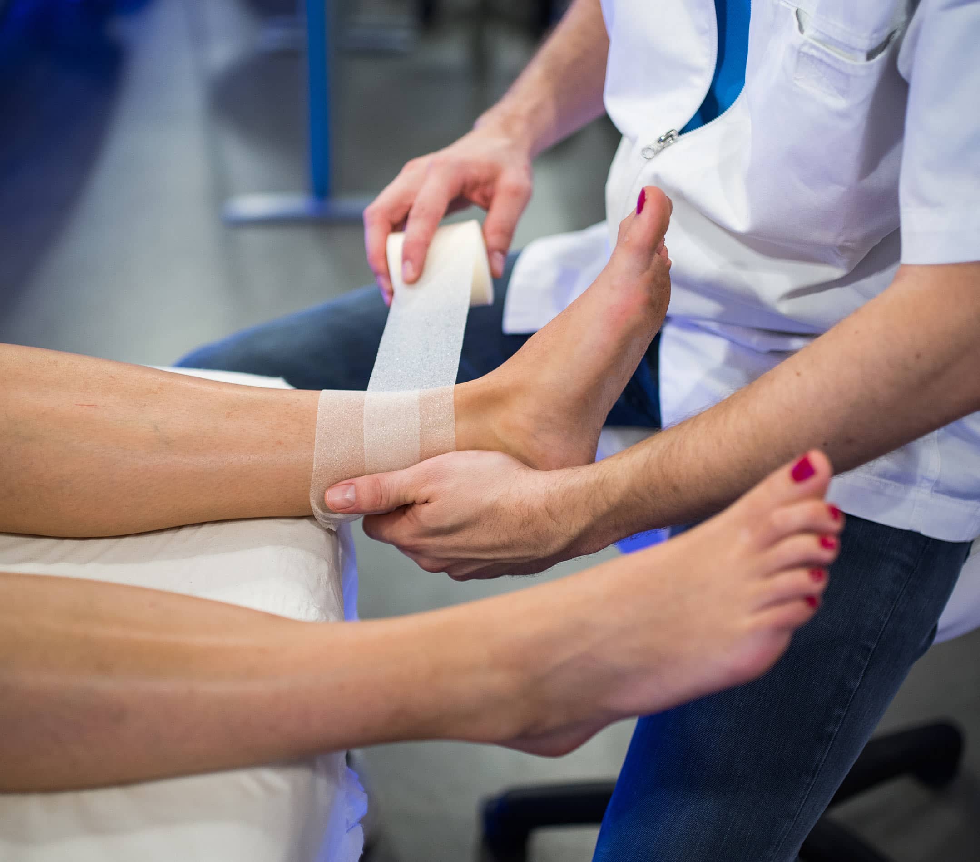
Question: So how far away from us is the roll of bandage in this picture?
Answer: 84.5cm

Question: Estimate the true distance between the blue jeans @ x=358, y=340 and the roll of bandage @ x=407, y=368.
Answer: 11.6cm

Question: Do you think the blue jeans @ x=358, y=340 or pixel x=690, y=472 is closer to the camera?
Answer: pixel x=690, y=472

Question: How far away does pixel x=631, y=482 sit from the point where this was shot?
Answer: 74.8cm

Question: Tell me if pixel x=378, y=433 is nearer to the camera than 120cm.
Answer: yep

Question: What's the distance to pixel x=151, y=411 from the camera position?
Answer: 79.0cm

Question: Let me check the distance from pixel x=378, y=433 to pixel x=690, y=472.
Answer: 18.2cm

